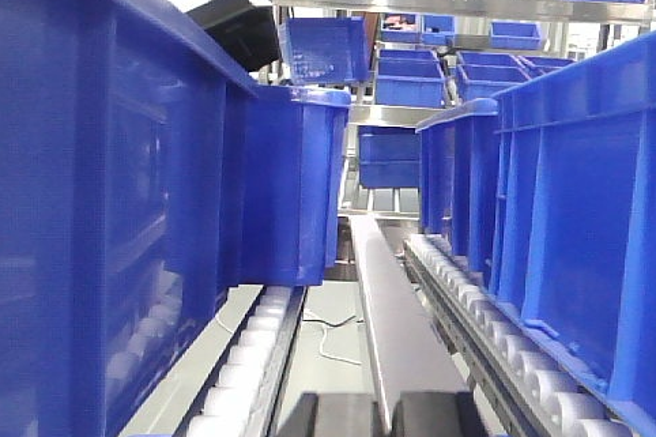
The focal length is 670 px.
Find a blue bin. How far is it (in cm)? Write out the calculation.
Location: (294, 161)
Edge pixels: (249, 182), (338, 191)
Size in the image = √((338 - 249)² + (191 - 182)²) = 89 px
Actual size ≈ 7.5 cm
Distance from the camera = focal length · actual size / size in the image = 670 · 7.5 / 89 = 56.5 cm
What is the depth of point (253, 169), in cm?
53.8
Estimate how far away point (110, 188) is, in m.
0.21
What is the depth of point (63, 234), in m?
0.20
